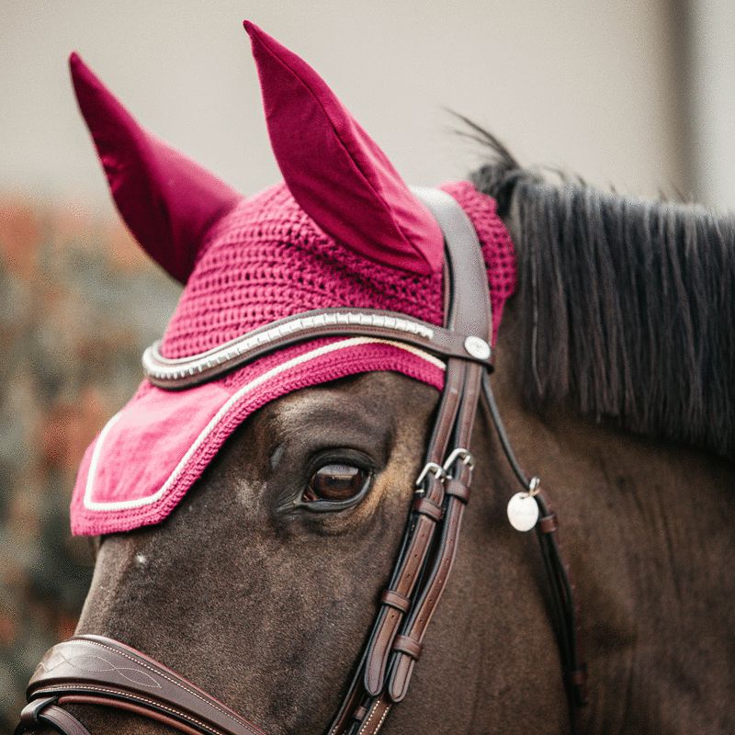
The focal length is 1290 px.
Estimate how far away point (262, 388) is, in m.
0.75
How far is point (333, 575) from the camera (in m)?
0.73
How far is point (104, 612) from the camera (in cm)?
73.2
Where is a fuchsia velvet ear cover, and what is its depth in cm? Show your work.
Position in the image: (263, 278)
Edges: (75, 532), (369, 139)
Size in the image = √((369 - 75)² + (532 - 139)²) = 491 px
Actual size ≈ 30.0 cm
Distance from the camera = focal length · actual size / size in the image = 1290 · 30.0 / 491 = 78.8 cm
